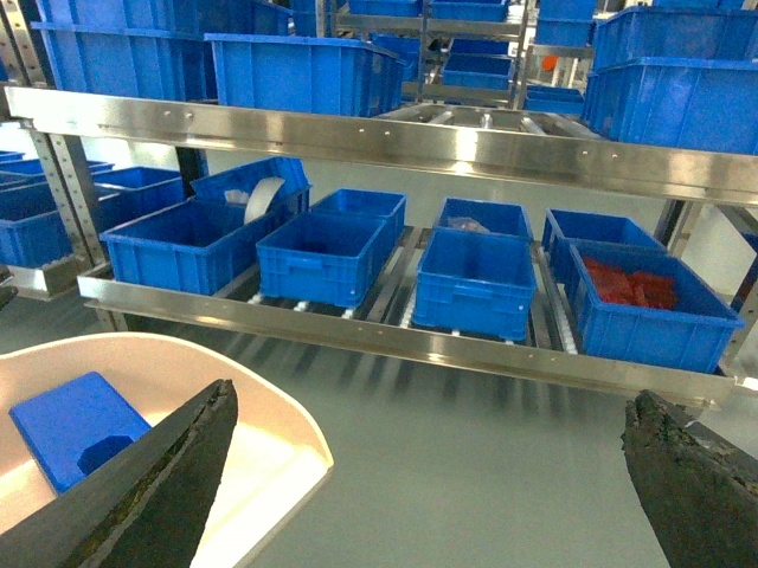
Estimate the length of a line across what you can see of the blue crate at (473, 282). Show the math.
Physical span: about 30.8 cm
Opposite edges: (419, 273), (533, 292)
Apparent span = sqrt((533 - 419)^2 + (292 - 273)^2) = 116 px
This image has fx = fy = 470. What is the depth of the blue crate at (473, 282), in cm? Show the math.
Distance from the camera = focal length * physical span / apparent span = 470 * 30.8 / 116 = 124.8 cm
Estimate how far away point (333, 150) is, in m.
1.071
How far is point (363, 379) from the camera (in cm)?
158.7
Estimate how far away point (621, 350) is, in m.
1.321
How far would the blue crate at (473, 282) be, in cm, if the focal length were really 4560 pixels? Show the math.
Distance from the camera = focal length * physical span / apparent span = 4560 * 30.8 / 116 = 1210.8 cm
